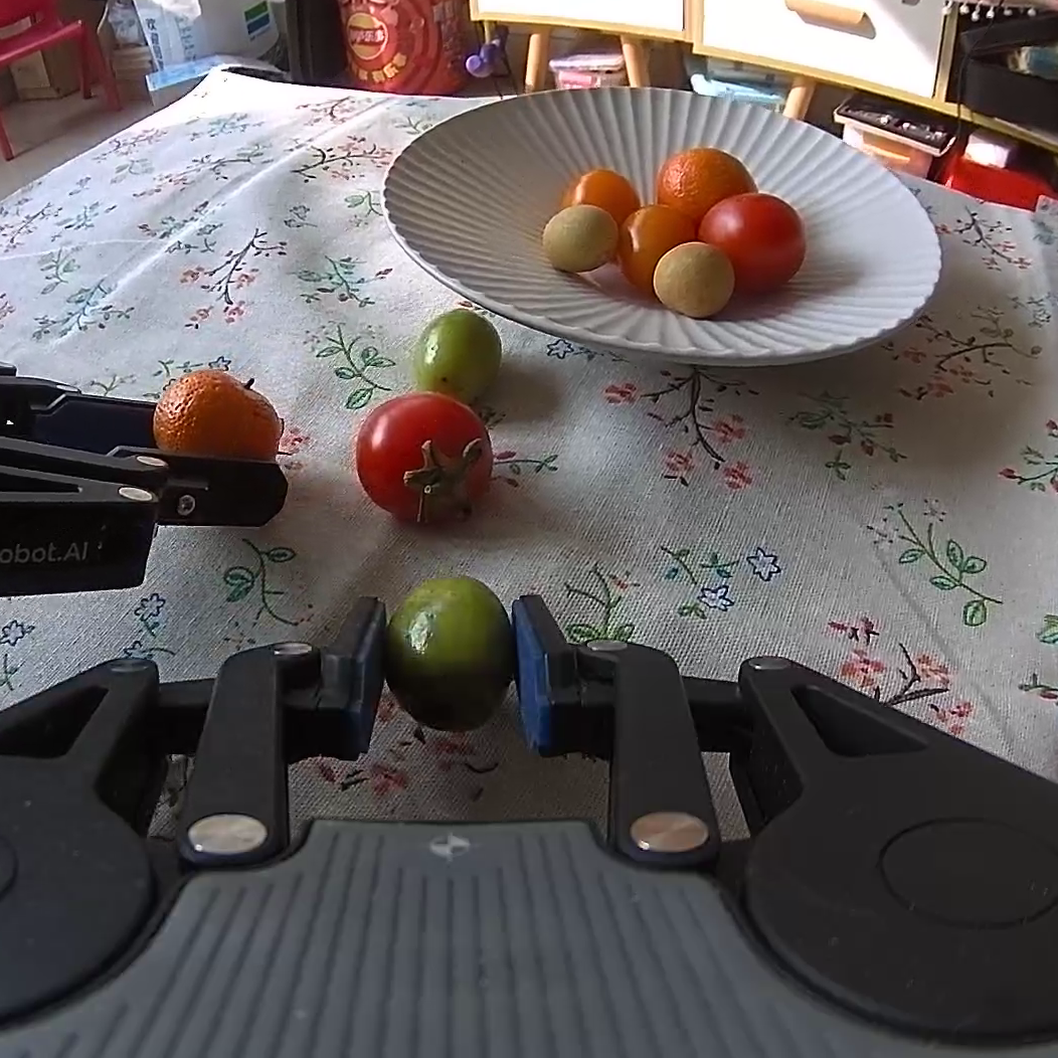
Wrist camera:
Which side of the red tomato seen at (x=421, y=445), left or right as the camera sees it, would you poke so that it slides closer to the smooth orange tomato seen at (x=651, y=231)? Left.
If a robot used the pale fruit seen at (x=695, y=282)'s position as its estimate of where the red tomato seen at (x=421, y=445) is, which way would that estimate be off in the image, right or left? Right.
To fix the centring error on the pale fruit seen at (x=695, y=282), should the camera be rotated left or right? Right.
